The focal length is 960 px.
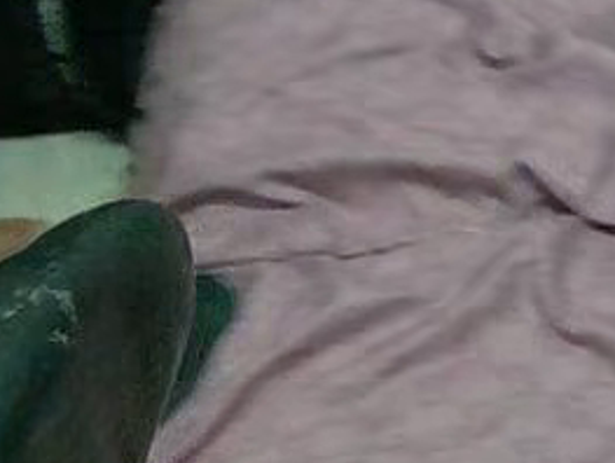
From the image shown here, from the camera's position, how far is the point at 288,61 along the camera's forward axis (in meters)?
0.53

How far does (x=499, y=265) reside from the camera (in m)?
0.40

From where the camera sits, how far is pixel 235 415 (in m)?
0.37

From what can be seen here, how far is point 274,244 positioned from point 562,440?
0.528 ft

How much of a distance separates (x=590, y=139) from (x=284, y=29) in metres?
0.20

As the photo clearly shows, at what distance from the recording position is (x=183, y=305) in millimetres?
104

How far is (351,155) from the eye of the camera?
0.45 meters

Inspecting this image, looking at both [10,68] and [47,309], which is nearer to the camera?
[47,309]

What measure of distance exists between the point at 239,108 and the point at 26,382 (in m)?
0.45

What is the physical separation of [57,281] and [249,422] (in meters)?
0.30

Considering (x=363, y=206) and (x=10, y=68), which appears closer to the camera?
(x=363, y=206)

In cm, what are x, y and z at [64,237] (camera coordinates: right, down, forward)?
(-2.1, 0.0, 8.5)

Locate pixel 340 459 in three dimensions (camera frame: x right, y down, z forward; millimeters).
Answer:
(12, 81, 344)

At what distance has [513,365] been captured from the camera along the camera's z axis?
364 millimetres

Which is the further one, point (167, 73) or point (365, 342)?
point (167, 73)

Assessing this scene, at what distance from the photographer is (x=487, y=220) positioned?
41.7 cm

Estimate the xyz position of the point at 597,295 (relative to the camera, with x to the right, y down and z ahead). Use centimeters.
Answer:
(11.8, 2.6, 38.0)

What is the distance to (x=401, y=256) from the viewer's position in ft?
1.34

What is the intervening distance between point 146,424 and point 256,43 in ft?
1.58

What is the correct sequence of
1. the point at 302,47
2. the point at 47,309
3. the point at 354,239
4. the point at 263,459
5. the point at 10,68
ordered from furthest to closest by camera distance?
the point at 10,68 → the point at 302,47 → the point at 354,239 → the point at 263,459 → the point at 47,309

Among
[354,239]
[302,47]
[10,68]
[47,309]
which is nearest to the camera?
[47,309]

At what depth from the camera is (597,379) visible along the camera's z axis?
352 mm

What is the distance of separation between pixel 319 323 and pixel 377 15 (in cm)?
23.9
